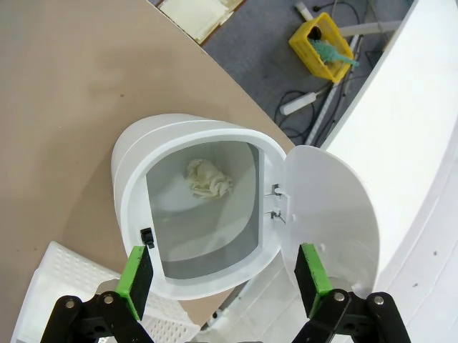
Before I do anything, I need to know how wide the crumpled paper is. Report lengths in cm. 5.2 centimetres
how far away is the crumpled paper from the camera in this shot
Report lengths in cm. 28.6 centimetres
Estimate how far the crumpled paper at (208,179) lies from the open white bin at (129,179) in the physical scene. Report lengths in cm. 14.3 centimetres
